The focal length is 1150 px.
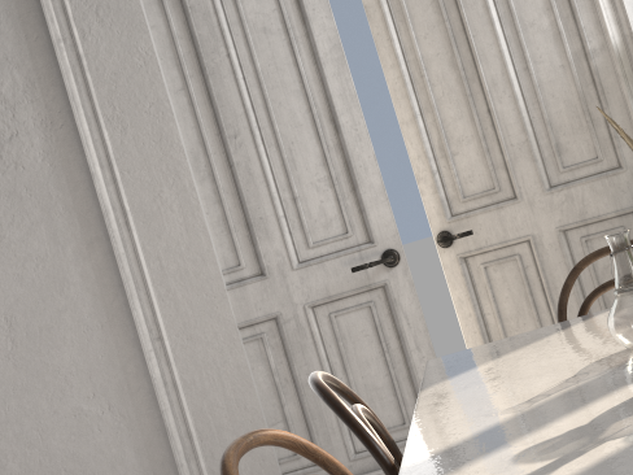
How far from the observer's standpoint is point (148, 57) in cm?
501

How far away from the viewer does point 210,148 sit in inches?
198

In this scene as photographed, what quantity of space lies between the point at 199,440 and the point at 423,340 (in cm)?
107

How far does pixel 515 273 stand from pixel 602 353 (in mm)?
2944

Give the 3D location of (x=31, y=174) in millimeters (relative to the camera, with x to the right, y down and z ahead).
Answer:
(-1250, -278, 5100)

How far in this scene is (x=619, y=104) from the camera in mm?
4775

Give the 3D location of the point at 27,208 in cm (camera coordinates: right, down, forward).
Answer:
(-127, -13, 511)

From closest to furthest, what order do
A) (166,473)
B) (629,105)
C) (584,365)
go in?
1. (584,365)
2. (629,105)
3. (166,473)

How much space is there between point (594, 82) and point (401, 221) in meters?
41.9

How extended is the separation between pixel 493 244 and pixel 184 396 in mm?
1519

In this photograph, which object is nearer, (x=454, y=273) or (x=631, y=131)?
(x=631, y=131)

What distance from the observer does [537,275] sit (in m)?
5.09

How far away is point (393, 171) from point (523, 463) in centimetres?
4508

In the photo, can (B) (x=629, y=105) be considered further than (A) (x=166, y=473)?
No

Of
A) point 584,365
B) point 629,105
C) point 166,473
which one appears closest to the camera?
point 584,365

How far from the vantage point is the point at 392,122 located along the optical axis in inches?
1815

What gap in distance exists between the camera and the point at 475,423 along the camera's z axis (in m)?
1.92

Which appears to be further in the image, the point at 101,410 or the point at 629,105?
the point at 101,410

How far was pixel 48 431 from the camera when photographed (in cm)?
513

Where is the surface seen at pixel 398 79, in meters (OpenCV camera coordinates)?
(0.38, -0.73, 5.26)

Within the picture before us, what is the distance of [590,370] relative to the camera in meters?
2.08

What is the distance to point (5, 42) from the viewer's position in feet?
16.7

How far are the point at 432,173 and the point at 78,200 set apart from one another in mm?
1587
